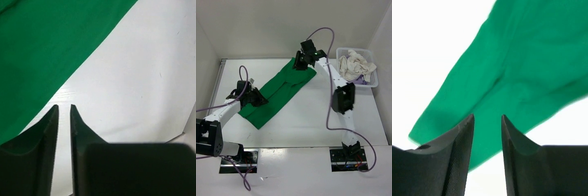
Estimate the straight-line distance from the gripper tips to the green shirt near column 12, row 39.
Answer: Close to 9 cm.
